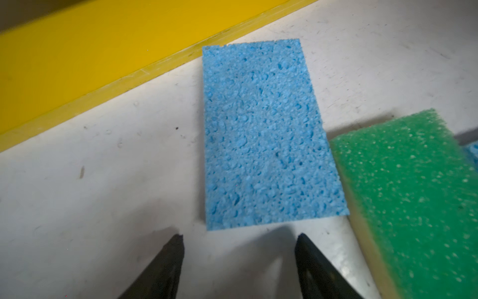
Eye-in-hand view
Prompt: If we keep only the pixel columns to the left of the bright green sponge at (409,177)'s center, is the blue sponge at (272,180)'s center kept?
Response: Yes.

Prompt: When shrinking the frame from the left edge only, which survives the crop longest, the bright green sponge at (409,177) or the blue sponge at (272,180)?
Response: The bright green sponge.

